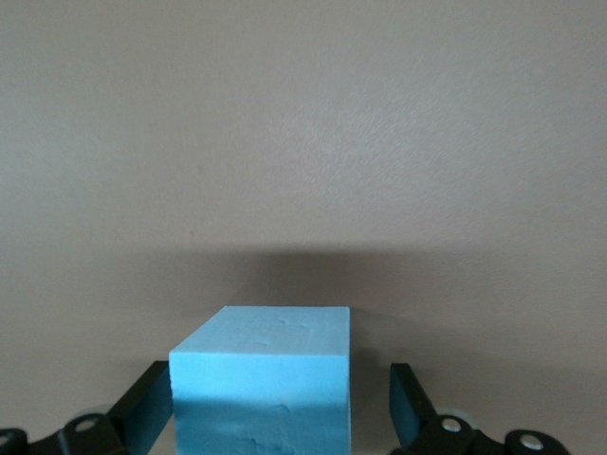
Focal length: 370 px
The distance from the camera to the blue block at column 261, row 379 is 12 cm.
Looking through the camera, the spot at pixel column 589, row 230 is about 15 cm away.
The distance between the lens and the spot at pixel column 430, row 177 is 16 cm.
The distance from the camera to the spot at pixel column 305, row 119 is 16 cm.
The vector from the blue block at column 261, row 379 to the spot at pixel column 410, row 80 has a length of 13 cm.
